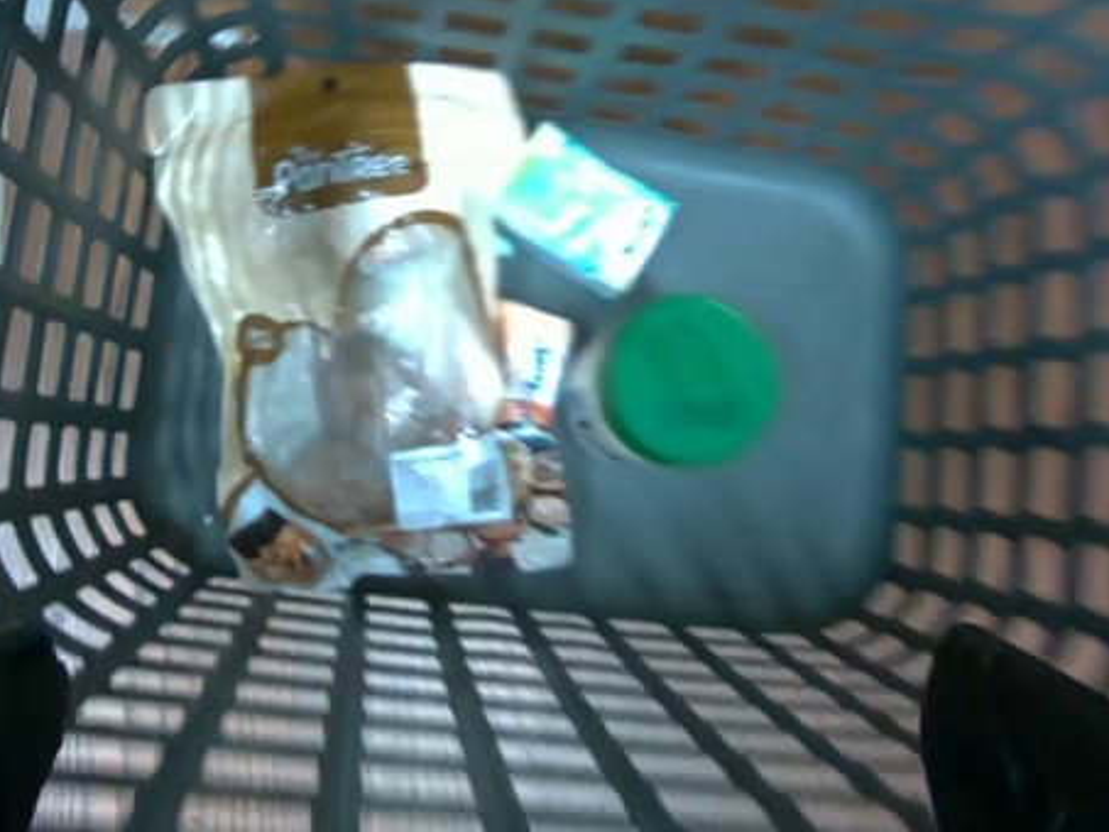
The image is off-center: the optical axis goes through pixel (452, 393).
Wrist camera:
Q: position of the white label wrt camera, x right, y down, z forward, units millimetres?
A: 1, 37, 336
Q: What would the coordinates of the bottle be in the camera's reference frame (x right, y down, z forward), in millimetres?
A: 92, -5, 302
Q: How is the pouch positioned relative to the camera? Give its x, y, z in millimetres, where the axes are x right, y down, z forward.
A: -36, -30, 327
